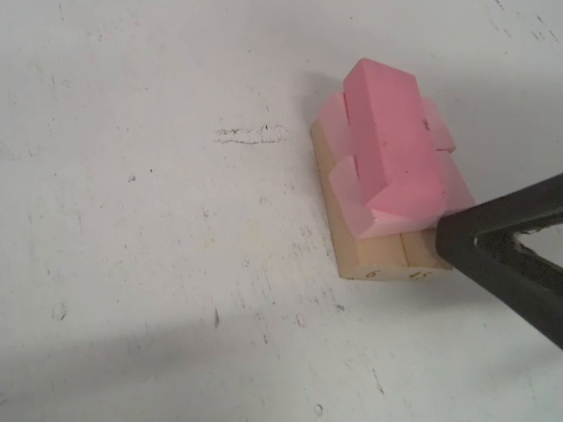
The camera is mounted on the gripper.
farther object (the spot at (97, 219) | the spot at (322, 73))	the spot at (322, 73)
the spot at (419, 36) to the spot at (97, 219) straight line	10.4 in
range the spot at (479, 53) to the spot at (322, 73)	6.4 in
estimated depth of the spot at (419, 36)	13.0 in
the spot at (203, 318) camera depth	6.2 in
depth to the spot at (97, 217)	6.0 in
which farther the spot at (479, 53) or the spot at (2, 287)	the spot at (479, 53)
